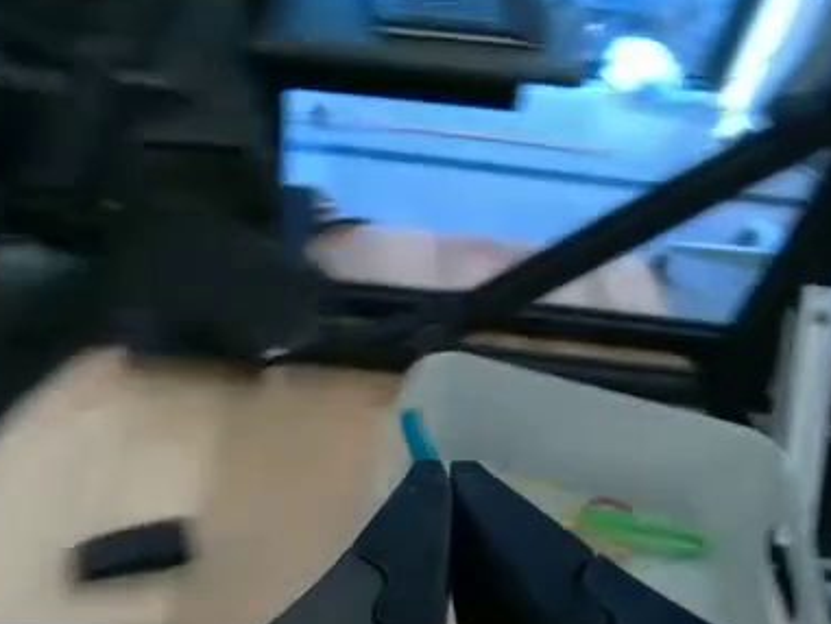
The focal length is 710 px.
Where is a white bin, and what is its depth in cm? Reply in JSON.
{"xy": [694, 470], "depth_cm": 38.4}
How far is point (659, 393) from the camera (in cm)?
48.3
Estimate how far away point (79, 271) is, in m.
0.198
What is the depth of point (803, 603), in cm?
30.5
